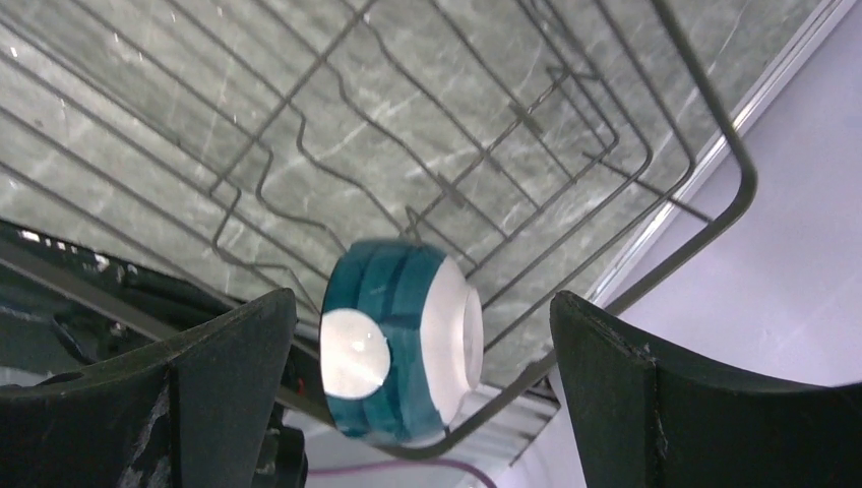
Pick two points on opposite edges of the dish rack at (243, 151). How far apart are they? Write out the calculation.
Physical size ≈ 39.9 cm
Edge pixels: (45, 229), (723, 229)
Size in the image = 723 - 45 = 678 px
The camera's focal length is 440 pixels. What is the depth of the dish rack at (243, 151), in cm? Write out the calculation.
Depth = focal length · physical size / size in the image = 440 · 39.9 / 678 = 25.9 cm
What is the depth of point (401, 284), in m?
0.212
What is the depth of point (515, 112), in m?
0.294
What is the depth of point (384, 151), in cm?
29.1
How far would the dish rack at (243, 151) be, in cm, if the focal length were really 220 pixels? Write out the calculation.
Depth = focal length · physical size / size in the image = 220 · 39.9 / 678 = 12.9 cm
